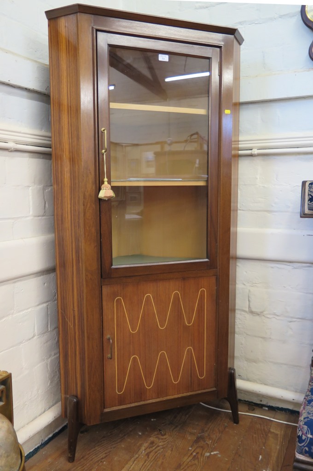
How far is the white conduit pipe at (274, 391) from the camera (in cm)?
163.4
